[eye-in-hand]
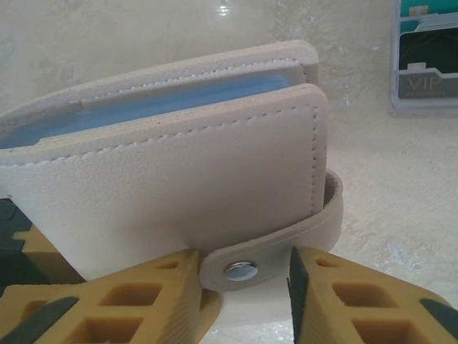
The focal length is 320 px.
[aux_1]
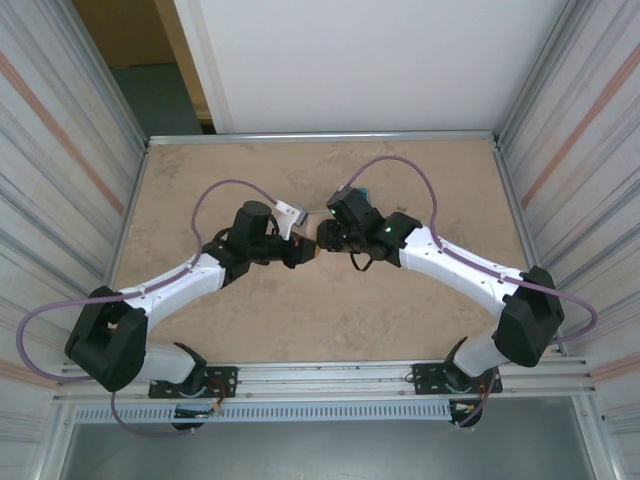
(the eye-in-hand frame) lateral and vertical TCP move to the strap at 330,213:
right 2 cm, up 2 cm
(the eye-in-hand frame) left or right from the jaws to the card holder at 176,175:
left
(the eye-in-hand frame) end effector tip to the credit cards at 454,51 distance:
19 cm
